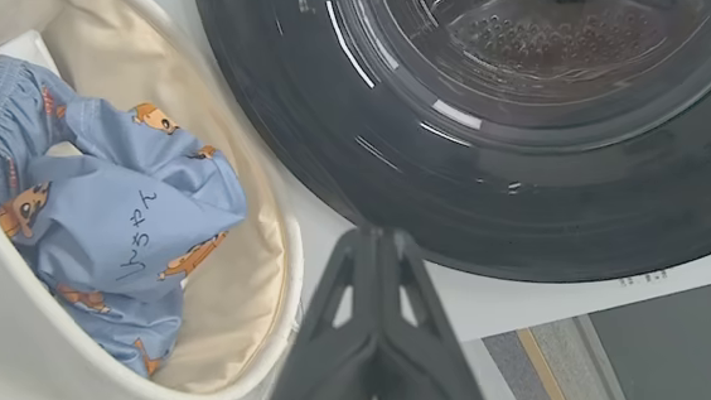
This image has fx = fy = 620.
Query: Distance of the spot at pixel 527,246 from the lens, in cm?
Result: 47.6 centimeters
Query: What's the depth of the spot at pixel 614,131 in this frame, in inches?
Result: 17.2 inches
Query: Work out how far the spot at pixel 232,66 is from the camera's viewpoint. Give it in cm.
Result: 47.8 centimeters
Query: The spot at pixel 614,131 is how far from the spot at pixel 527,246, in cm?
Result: 10.9 centimeters
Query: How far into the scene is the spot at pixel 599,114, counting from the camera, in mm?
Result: 441 millimeters
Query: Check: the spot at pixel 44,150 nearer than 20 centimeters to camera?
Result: nope
